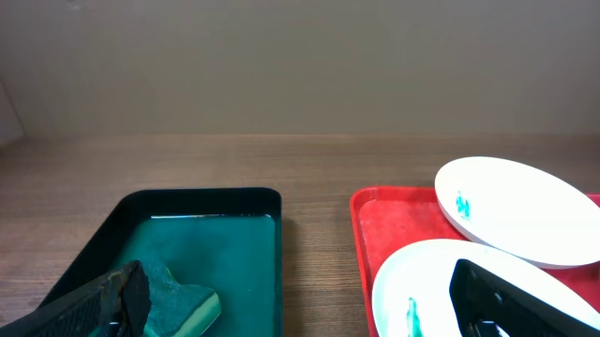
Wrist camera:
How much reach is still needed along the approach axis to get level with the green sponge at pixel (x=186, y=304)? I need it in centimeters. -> 10.1 cm
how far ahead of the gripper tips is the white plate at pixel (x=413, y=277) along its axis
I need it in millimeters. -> 152 mm
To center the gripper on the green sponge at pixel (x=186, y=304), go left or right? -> left
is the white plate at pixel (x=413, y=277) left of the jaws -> no
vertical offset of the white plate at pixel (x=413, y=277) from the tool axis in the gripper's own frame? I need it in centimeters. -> 15.7 cm down
